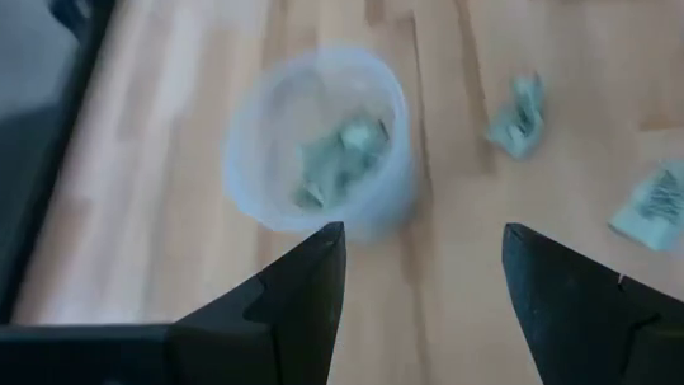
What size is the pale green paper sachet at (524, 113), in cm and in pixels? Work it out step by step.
Actual size ≈ 5.1 cm
Edges: (506, 150), (541, 82)
Size in the image = √((541 − 506)² + (150 − 82)²) = 76 px
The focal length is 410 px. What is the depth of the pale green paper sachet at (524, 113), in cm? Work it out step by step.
Depth = focal length × actual size ÷ size in the image = 410 × 5.1 ÷ 76 = 27.5 cm
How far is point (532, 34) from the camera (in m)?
0.29
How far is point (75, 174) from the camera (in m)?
0.39
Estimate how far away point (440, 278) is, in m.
0.25
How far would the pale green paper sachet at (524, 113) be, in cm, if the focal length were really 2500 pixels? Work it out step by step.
Depth = focal length × actual size ÷ size in the image = 2500 × 5.1 ÷ 76 = 167.8 cm
